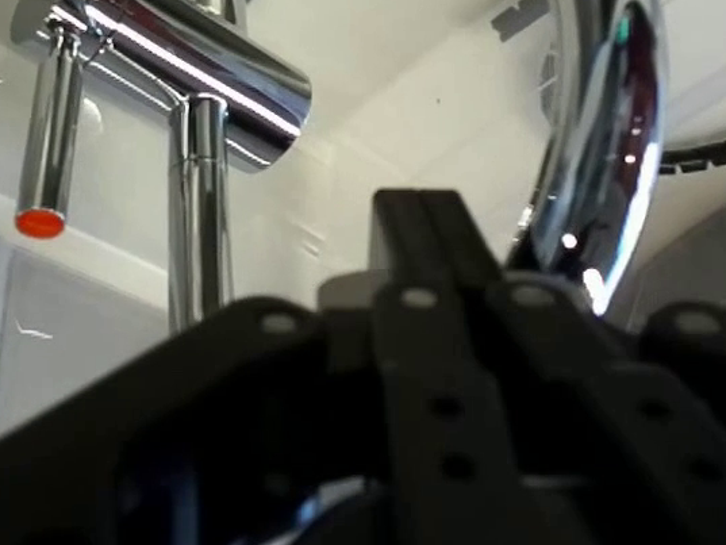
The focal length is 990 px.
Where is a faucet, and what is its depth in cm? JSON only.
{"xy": [126, 19], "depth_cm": 29.2}
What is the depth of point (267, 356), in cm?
11.3
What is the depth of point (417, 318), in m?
0.122
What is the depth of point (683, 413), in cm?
9.7
